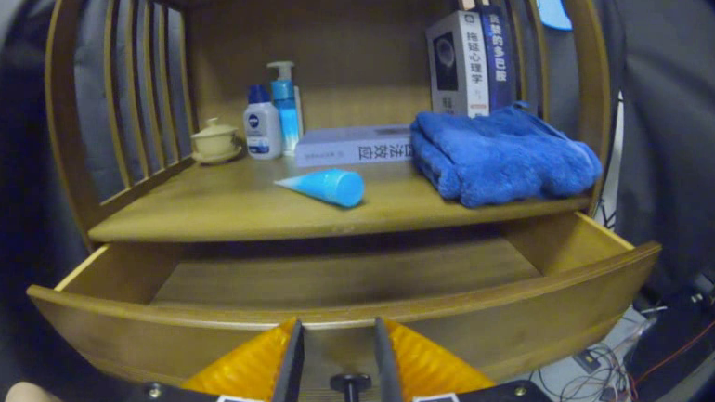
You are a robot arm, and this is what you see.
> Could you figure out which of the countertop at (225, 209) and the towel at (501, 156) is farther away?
the countertop
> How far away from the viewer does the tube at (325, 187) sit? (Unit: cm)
Roughly 27.3 centimetres.
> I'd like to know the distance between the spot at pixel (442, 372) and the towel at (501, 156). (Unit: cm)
Roughly 21.1 centimetres.
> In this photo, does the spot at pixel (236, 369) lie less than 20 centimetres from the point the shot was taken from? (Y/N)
Y.
